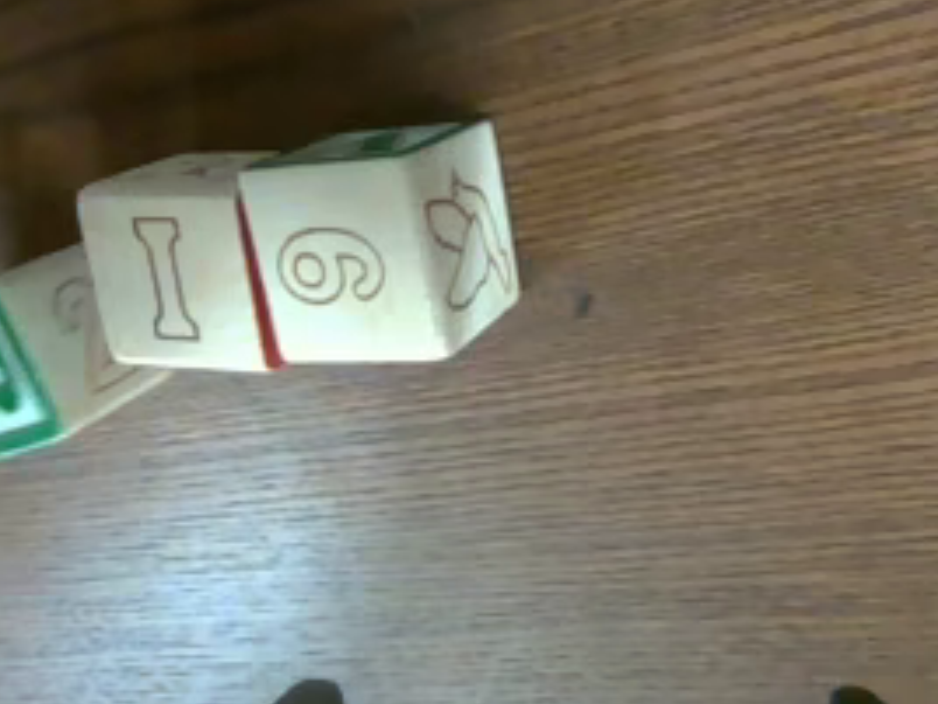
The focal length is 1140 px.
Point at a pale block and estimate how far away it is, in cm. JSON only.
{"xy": [372, 208], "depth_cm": 16.0}
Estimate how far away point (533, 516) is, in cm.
20.7
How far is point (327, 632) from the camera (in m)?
0.23
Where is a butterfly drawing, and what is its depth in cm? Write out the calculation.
Location: (460, 218)
Opposite edges: (453, 173), (481, 289)
Size in the image = sqrt((481 - 453)**2 + (289 - 173)**2) = 119 px
True size ~ 1.8 cm
Depth = focal length * true size / size in the image = 1140 * 1.8 / 119 = 17.2 cm
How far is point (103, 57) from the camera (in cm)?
20.4
